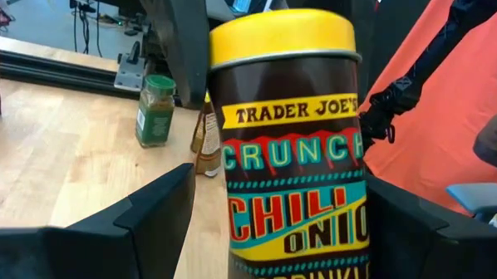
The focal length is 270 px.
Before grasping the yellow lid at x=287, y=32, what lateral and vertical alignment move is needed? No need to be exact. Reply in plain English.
The offset is 0cm right and 6cm up.

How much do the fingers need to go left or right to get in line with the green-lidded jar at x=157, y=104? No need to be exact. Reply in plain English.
It's 13cm left.

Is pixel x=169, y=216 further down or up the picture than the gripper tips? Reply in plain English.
Pixel x=169, y=216 is further down in the picture.

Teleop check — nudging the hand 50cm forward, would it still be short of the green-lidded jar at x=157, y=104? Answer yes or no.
no

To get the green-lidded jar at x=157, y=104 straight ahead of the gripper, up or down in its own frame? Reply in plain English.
It's down in the gripper's frame.

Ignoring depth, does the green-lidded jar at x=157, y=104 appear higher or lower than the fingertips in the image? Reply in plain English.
In the image, the green-lidded jar at x=157, y=104 appears higher than the fingertips.

